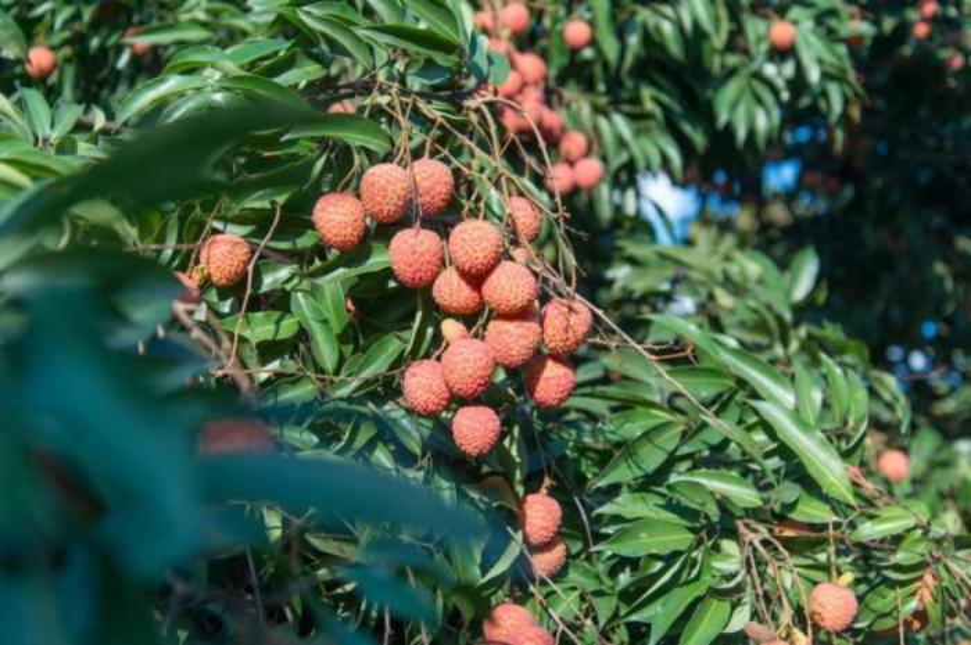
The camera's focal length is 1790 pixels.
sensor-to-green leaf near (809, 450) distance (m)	1.26
